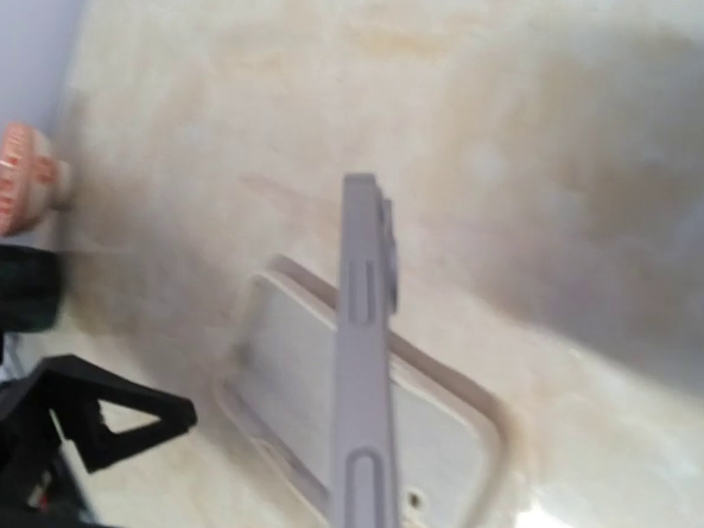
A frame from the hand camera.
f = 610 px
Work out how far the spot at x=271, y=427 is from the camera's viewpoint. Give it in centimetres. ~28.4 centimetres.
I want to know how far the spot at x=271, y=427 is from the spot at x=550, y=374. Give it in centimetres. ~15.0 centimetres.
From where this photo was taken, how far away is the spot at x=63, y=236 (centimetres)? ~55.8 centimetres.
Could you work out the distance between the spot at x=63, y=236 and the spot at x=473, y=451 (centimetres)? ~49.1 centimetres.
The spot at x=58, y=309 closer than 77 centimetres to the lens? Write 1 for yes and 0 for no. 1
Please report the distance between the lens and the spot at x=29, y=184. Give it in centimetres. ~49.7 centimetres.
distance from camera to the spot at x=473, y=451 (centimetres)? ~19.9 centimetres.
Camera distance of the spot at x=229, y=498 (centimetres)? ~30.7 centimetres.
